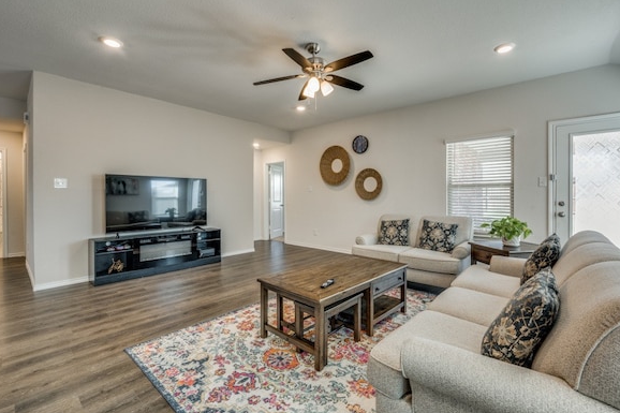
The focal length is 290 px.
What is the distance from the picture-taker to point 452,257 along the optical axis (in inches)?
132

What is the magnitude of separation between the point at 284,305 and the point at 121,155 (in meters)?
3.34

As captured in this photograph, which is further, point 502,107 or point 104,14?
point 502,107

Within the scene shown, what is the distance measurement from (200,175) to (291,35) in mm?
3305

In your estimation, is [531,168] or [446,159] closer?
[531,168]

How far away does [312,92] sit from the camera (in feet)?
9.44

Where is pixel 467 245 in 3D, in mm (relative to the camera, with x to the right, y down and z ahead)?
(1980, 480, 3547)

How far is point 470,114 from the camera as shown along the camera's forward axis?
417 centimetres

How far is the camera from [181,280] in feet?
13.5

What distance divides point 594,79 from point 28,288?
743cm

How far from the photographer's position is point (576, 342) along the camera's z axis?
3.07ft

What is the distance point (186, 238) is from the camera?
4.78m

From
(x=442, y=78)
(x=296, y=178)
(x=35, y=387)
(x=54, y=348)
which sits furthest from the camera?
(x=296, y=178)

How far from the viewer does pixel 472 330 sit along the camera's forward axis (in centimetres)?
162

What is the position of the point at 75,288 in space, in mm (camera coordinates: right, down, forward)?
(-2991, 1037, 3841)

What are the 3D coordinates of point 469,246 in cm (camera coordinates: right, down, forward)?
(200, 49, 353)

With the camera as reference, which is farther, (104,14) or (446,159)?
(446,159)

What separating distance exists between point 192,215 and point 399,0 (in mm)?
4279

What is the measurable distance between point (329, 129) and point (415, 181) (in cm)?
219

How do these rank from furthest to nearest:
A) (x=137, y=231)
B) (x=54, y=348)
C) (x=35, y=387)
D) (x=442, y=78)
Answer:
(x=137, y=231) > (x=442, y=78) > (x=54, y=348) > (x=35, y=387)

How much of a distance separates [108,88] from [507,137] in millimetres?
5714

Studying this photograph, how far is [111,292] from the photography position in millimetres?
3668

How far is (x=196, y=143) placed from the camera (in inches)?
204
